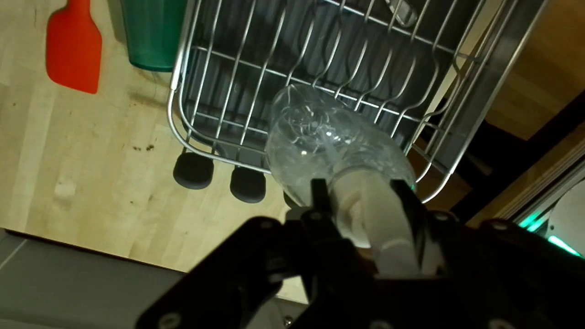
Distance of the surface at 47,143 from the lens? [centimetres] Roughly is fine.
Along the camera's viewing axis, the surface at 47,143 is 43 centimetres out.
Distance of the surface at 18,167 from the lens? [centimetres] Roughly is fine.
Along the camera's viewing axis, the surface at 18,167 is 44 centimetres out.
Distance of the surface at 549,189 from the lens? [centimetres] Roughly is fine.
Along the camera's viewing axis, the surface at 549,189 is 57 centimetres out.
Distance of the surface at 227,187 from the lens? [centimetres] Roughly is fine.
Along the camera's viewing axis, the surface at 227,187 is 49 centimetres out.
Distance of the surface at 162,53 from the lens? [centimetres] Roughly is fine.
Along the camera's viewing axis, the surface at 162,53 is 35 centimetres out.
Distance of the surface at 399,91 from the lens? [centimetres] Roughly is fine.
Along the camera's viewing axis, the surface at 399,91 is 42 centimetres out.
